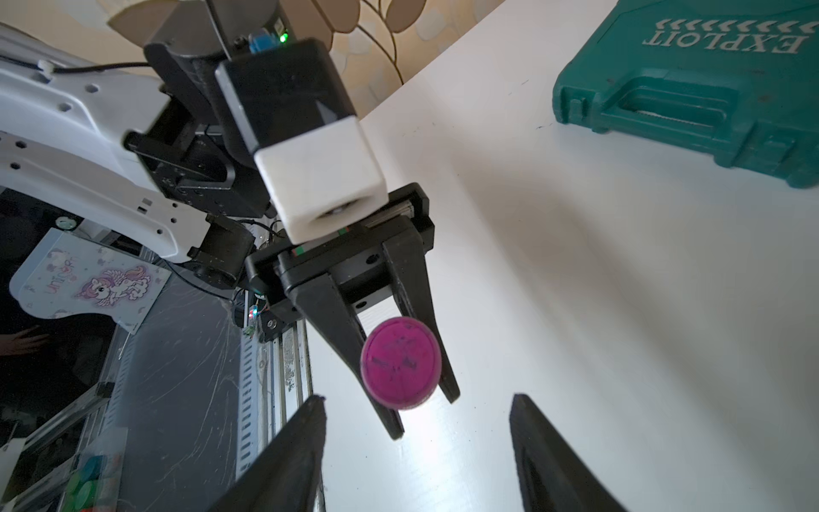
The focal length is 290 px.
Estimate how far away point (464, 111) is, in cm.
45.5
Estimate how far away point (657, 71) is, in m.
0.279
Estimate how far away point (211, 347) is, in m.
0.505
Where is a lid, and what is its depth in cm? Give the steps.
Pixel: (400, 362)
Endpoints: (360, 363), (442, 363)
Size in pixels = 442 - 360 = 82 px
True size ~ 3.5 cm
Distance from the camera = focal length * true size / size in pixels = 290 * 3.5 / 82 = 12.4 cm
